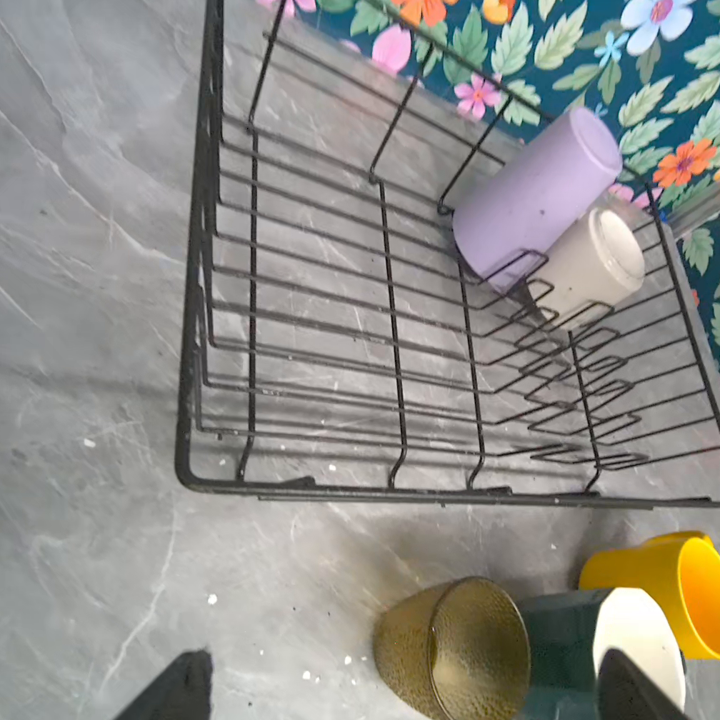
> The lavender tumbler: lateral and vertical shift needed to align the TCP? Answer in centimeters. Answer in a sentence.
Depth aside, aligning with the lavender tumbler needs a move of 10.3 cm to the right and 5.0 cm up.
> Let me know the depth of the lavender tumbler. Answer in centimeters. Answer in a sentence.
In this image, the depth of the lavender tumbler is roughly 38.8 cm.
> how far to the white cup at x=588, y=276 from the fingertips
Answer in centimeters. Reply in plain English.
Straight-line range from the fingertips to the white cup at x=588, y=276: 41.3 cm.
